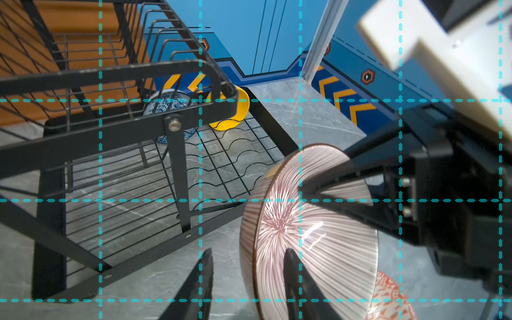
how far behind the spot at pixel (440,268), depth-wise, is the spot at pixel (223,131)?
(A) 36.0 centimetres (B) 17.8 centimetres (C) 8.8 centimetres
A

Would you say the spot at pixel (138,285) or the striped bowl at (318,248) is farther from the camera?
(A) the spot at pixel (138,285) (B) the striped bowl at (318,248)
A

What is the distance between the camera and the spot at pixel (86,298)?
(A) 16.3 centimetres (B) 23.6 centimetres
B

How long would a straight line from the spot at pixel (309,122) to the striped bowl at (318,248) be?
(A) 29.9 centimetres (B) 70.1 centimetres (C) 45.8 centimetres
C

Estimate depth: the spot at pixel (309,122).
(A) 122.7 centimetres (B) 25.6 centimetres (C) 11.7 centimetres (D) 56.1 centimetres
D

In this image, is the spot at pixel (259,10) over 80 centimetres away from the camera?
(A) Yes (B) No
B

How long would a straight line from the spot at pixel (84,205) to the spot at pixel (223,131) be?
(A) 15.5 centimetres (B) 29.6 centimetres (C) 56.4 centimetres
B

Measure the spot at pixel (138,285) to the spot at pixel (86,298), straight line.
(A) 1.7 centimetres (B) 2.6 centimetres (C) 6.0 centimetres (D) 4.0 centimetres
C

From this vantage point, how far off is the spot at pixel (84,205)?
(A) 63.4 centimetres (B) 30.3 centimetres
B

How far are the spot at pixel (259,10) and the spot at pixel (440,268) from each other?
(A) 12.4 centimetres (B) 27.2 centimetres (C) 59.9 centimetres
C

